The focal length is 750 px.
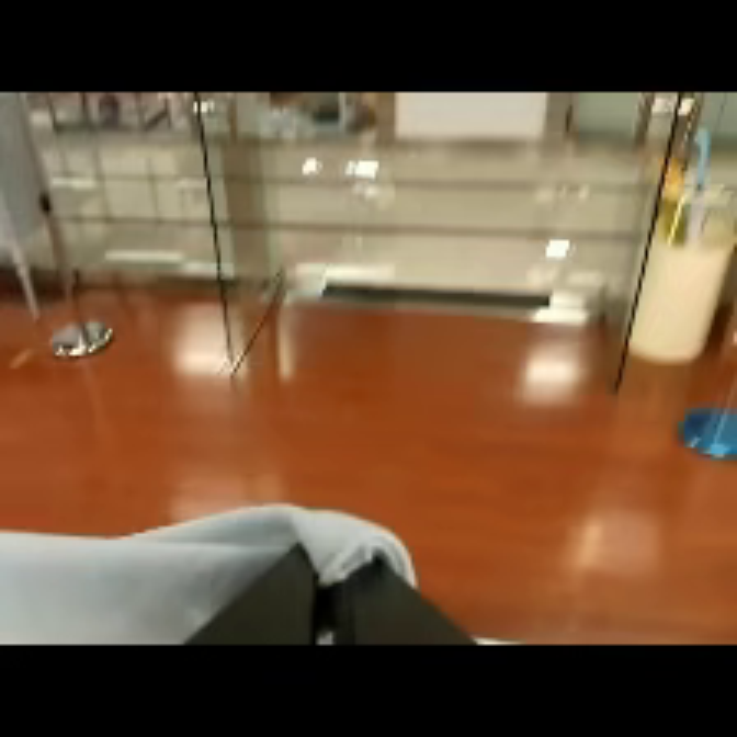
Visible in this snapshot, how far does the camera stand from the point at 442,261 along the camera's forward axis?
2.111 meters

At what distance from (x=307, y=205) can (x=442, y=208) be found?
375mm

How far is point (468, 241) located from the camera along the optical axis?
205.5cm

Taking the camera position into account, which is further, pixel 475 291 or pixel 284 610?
pixel 475 291

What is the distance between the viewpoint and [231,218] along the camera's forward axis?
215.3 cm

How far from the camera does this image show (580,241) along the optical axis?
77.02 inches

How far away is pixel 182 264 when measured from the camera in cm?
229.2

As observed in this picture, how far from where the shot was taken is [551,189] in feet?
6.223

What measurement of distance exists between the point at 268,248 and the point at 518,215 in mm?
708

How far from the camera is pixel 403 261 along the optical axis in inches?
84.34

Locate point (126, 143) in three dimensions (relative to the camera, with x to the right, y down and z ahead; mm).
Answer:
(-535, -738, 2091)

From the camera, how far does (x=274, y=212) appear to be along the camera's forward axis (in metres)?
2.141

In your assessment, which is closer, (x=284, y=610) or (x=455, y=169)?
(x=284, y=610)

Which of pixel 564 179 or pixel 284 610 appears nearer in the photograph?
pixel 284 610

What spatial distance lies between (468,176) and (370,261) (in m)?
0.374

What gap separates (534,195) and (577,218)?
12.4cm

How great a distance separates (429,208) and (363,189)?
18.5 cm

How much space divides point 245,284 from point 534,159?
89.4cm

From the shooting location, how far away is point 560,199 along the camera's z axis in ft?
6.253

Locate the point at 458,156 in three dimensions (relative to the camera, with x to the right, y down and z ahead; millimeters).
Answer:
(352, -643, 1913)

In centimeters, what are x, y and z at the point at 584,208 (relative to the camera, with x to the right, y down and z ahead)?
(66.5, -50.6, 190.2)
